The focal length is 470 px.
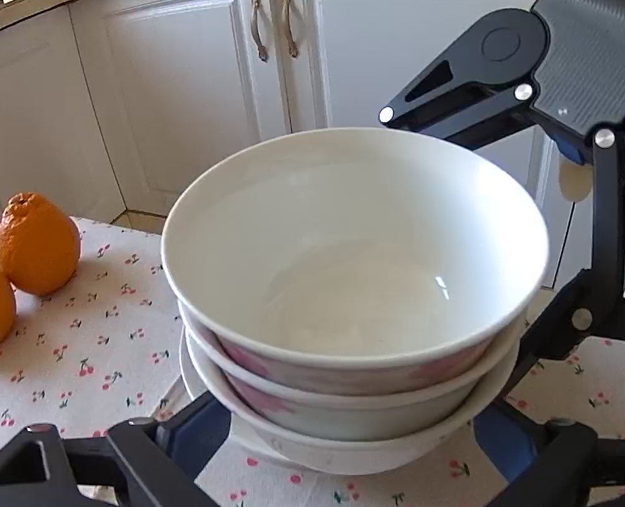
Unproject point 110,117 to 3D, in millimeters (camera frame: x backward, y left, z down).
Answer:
(-1198, 575, -388)

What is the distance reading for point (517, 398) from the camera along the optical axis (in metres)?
0.247

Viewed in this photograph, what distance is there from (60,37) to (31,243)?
0.978m

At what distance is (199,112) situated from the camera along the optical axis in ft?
3.430

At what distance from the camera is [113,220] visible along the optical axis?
1.382 metres

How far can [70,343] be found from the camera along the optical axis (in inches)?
13.10

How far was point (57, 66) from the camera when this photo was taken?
1.043 m

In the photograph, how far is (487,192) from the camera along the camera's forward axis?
143 mm

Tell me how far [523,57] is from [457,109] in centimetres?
3.8

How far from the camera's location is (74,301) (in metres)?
0.375

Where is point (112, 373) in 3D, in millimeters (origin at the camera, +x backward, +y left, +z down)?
(-305, 144, 83)

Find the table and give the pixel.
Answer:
(64, 359)

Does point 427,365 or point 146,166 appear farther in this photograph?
point 146,166

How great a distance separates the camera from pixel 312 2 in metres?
0.777

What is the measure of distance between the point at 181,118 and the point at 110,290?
807 millimetres

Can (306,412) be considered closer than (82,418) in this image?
Yes

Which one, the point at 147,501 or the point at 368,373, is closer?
the point at 147,501

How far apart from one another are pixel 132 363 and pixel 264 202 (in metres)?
0.209
